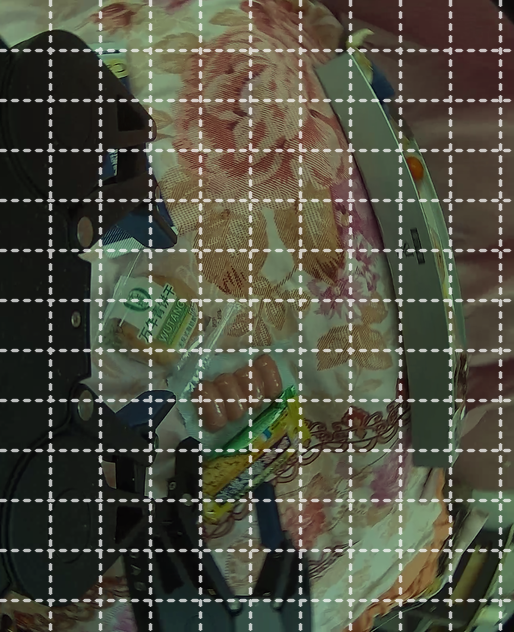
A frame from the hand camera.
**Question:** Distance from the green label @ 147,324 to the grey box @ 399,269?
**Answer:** Approx. 16.2cm

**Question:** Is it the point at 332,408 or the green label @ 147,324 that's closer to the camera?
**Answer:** The green label @ 147,324

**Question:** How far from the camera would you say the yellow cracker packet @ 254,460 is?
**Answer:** Approx. 18.2cm

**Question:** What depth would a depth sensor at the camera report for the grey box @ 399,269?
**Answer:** Approx. 18.0cm

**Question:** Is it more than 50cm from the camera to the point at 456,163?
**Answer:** No

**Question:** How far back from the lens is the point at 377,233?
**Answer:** Approx. 19.0cm

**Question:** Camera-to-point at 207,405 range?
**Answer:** Approx. 17.9cm

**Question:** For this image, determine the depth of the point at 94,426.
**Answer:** Approx. 6.4cm

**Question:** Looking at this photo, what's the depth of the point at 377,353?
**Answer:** Approx. 19.4cm

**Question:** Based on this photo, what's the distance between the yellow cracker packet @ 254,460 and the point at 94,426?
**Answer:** Approx. 14.4cm

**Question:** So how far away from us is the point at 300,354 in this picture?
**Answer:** Approx. 21.0cm

